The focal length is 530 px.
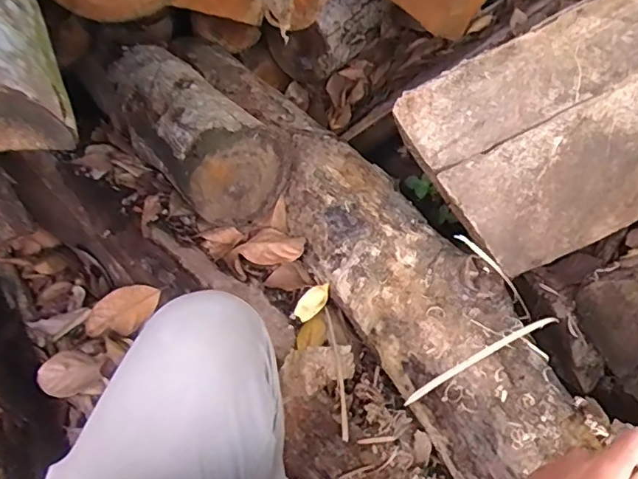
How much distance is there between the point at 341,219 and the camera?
0.837 m

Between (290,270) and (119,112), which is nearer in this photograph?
(290,270)

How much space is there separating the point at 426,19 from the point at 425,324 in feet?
2.118

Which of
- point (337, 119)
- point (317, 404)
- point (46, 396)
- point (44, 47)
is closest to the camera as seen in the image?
point (44, 47)

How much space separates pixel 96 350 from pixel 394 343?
1.655 feet

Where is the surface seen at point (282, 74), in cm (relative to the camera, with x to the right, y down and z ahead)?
(-9.9, -44.2, 140.4)

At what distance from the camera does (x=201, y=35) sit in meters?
1.343

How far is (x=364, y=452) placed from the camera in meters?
0.731

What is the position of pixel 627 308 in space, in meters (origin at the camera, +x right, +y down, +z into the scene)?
(0.429, 0.097, 0.730)

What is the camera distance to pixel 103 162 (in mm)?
982

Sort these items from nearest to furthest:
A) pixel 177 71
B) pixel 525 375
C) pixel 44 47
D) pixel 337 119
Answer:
pixel 44 47 → pixel 525 375 → pixel 177 71 → pixel 337 119

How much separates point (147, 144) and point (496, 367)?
71.7 centimetres

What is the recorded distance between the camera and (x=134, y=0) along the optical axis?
2.222 feet

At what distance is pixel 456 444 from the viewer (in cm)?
63.4

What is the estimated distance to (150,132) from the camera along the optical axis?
96.4 cm

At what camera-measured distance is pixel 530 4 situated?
1198 millimetres

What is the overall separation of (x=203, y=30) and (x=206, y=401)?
3.649 feet

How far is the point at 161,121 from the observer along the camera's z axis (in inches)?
35.36

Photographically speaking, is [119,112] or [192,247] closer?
[192,247]

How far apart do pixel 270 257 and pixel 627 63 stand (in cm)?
59.8

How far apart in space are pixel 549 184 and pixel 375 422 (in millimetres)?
406

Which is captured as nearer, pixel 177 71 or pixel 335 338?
pixel 335 338

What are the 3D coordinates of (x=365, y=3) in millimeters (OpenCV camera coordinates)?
(116, -589, 1308)
